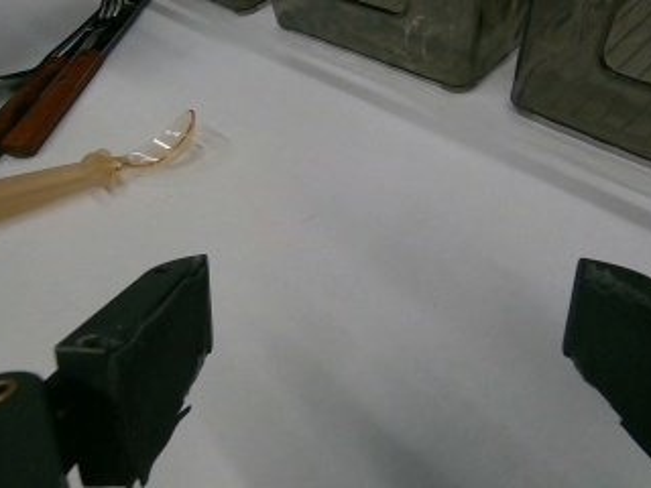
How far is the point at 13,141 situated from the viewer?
9.64 inches

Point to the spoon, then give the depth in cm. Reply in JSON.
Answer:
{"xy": [55, 177], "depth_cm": 21.7}

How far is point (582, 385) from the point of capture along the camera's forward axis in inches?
4.98

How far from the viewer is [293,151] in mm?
214

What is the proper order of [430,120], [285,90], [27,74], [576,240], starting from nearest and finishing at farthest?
[576,240] → [430,120] → [285,90] → [27,74]

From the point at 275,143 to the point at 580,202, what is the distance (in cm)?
13.8

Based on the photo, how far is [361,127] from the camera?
216 millimetres

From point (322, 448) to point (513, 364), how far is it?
64 millimetres

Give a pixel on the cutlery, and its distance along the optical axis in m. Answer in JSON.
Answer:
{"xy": [29, 108], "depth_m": 0.271}

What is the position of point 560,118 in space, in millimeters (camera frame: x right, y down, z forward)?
(102, -54, 187)

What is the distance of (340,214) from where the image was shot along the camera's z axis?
0.184 m

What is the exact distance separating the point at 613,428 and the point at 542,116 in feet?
0.442

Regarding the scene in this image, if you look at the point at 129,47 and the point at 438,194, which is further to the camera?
the point at 129,47

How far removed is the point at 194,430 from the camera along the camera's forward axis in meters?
0.141

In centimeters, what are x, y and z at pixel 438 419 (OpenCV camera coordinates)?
(3.3, 5.2, 12.9)

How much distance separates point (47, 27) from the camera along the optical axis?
36.3 cm

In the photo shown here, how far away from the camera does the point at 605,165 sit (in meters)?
0.174

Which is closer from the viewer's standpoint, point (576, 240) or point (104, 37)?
point (576, 240)

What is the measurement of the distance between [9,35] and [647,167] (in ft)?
1.477
